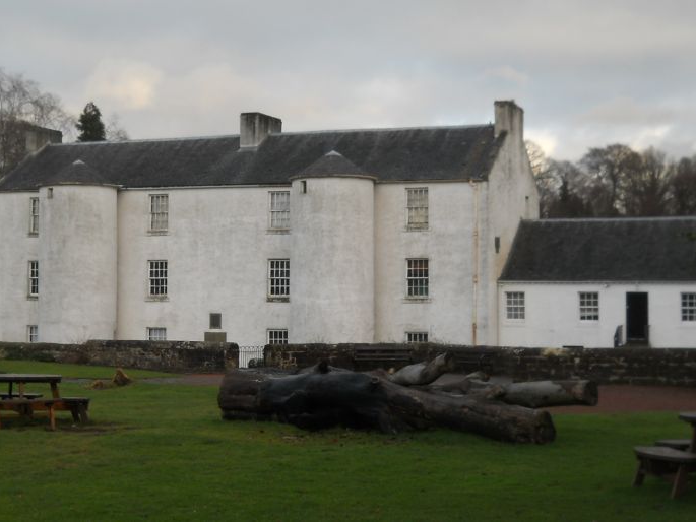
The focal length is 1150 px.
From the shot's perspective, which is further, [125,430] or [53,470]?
[125,430]

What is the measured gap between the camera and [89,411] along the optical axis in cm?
2083

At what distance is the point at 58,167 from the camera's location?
171 ft

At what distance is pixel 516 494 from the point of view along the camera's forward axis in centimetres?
1283

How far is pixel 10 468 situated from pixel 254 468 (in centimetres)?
302

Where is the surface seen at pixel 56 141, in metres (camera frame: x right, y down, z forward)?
(-14.42, -5.90, 56.40)

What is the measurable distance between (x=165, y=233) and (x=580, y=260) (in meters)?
17.2

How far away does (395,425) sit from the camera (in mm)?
17582

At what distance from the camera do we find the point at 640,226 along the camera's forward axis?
47009 millimetres

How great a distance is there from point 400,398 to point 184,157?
113ft

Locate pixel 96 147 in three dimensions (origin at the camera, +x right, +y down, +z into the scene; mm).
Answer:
(-11744, -5281, 53204)

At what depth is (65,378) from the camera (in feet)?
99.7

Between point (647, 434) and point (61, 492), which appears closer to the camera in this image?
point (61, 492)

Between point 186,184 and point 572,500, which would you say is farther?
point 186,184

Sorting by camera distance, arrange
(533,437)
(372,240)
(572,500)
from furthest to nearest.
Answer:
(372,240) → (533,437) → (572,500)

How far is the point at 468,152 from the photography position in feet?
150

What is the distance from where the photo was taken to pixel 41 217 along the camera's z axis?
47712 millimetres

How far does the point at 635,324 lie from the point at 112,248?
21.6 meters

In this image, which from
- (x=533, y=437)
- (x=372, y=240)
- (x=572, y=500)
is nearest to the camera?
(x=572, y=500)

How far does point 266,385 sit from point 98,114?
6252 cm

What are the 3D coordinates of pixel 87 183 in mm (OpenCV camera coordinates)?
(-10875, -3250, 47721)

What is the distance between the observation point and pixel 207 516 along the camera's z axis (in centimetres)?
1149

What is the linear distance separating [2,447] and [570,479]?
25.3ft
